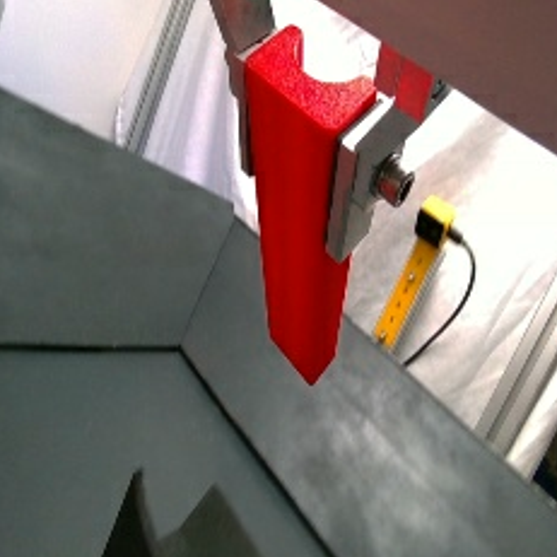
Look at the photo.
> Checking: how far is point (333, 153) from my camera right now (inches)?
That's 4.4 in.
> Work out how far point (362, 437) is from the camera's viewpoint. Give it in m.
Depth: 0.466 m.
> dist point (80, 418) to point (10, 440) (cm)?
I'd say 6.4 cm.
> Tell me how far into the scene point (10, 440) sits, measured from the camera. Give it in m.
0.305 m from the camera.
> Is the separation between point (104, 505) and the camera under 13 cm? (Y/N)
N
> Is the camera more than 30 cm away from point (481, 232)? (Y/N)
Y
